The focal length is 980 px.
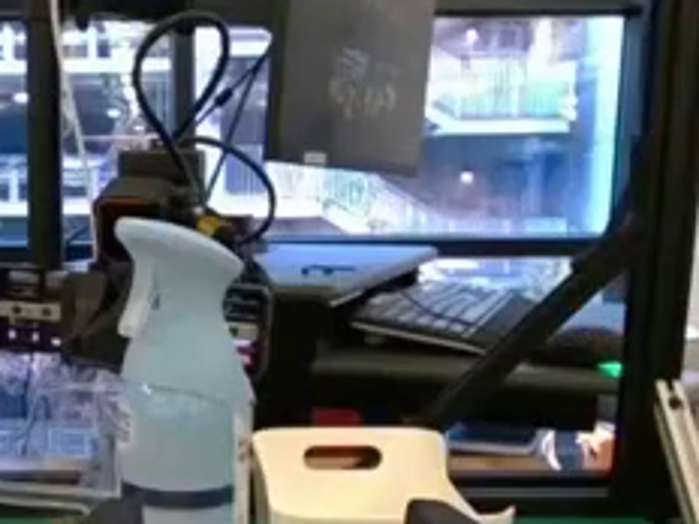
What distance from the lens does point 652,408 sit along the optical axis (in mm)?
793

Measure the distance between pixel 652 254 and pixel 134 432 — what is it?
0.493 metres

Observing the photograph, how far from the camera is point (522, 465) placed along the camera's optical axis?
916 millimetres

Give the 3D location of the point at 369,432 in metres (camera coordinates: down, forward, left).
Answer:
(0.126, 0.728, -0.012)

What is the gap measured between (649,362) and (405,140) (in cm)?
78.6

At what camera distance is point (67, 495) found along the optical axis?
2.403ft

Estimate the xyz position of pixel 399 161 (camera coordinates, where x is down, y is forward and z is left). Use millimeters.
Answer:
(-143, 1496, -63)

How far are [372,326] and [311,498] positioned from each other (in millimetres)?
447

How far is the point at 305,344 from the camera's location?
1109mm

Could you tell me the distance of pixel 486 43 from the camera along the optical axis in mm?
3744

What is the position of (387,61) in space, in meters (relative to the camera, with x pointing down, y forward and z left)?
(-0.264, 1.379, -0.041)

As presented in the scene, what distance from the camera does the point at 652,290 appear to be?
783 mm

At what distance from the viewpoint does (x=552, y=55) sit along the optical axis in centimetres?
379.6

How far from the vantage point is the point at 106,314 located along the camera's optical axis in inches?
21.23

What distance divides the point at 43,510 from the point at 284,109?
49.2 centimetres

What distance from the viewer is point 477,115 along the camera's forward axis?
3771mm
